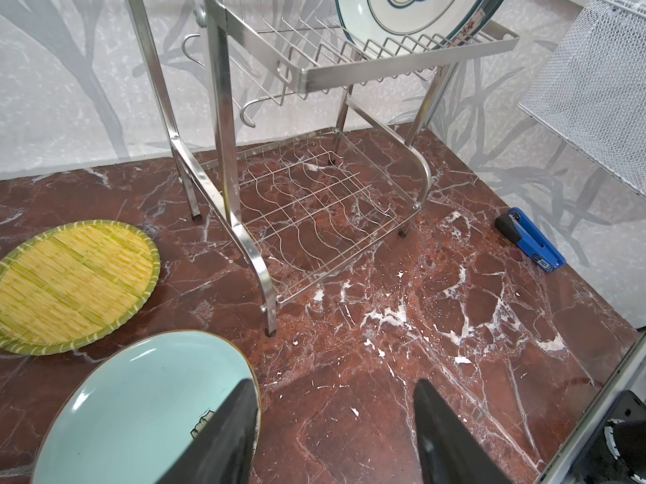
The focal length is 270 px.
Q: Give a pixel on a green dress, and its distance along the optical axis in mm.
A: green dress not visible
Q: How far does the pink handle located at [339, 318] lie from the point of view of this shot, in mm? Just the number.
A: no pink handle in this image
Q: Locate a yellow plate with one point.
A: [66, 280]
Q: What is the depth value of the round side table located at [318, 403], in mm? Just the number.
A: no round side table in this image
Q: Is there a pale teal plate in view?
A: yep
